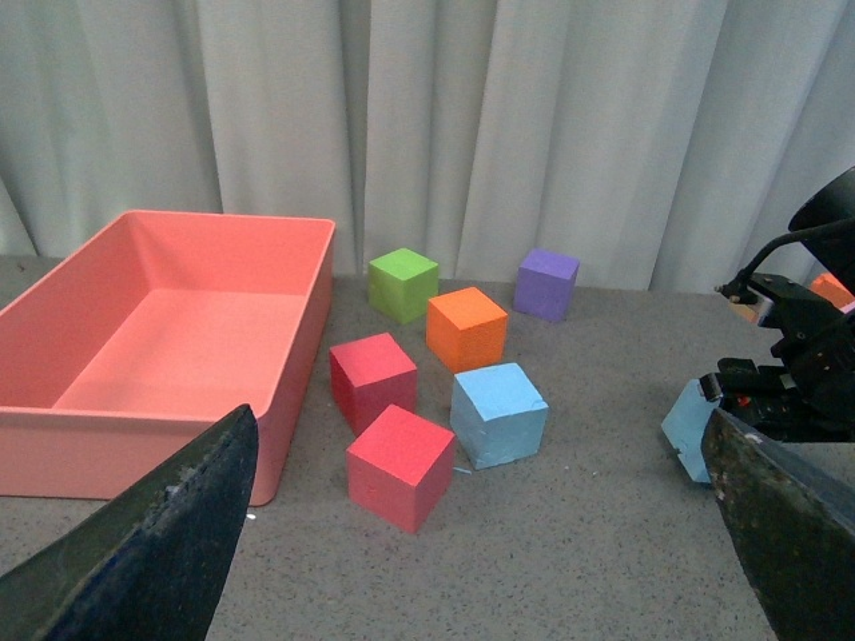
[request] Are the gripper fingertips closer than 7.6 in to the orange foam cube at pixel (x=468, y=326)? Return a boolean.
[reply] false
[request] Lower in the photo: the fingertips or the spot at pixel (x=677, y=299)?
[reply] the fingertips
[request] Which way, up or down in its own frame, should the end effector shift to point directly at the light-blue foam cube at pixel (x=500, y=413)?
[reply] down
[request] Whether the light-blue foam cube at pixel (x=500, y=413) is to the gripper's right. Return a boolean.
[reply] true
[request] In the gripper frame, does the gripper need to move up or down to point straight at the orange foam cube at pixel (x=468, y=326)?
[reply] down
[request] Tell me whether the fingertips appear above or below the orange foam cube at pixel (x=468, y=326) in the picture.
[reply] below
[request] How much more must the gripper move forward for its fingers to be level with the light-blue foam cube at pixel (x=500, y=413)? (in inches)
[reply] about 10.0 in
